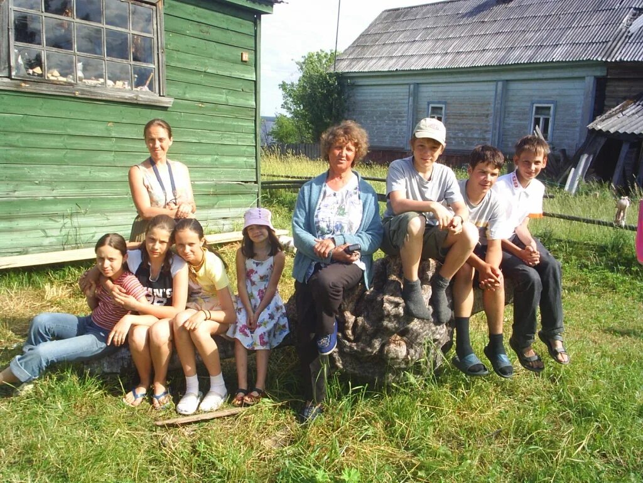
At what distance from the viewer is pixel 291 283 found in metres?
5.93

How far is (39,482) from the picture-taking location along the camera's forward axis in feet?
8.47

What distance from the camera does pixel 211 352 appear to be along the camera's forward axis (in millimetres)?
3367

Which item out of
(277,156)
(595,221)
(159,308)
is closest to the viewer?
(159,308)

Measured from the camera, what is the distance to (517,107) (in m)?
18.0

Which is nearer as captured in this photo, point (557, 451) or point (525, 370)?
point (557, 451)

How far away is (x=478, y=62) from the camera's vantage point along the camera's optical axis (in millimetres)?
18391

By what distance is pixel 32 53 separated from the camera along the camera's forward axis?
553 cm

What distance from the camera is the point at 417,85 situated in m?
20.4

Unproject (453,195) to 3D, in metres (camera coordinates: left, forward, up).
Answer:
(-0.83, 3.33, 0.28)

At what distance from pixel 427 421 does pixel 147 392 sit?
180cm

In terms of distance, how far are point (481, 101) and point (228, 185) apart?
1365cm

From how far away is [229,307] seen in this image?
11.4 feet

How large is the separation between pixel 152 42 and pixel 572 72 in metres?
14.1

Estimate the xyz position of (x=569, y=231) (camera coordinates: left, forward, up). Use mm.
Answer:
(-3585, 7695, 141)

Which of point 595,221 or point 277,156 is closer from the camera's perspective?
point 595,221

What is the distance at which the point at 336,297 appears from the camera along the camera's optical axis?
3.10 metres

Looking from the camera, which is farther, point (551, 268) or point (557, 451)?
point (551, 268)

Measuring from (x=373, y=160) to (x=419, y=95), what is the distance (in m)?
3.11

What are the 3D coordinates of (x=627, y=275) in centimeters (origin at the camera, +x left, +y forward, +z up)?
(-379, 658, -42)

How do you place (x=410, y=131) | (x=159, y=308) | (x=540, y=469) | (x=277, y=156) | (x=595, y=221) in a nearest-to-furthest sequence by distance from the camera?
(x=540, y=469), (x=159, y=308), (x=595, y=221), (x=277, y=156), (x=410, y=131)

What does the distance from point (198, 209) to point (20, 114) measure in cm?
259

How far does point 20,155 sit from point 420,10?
21.1 metres
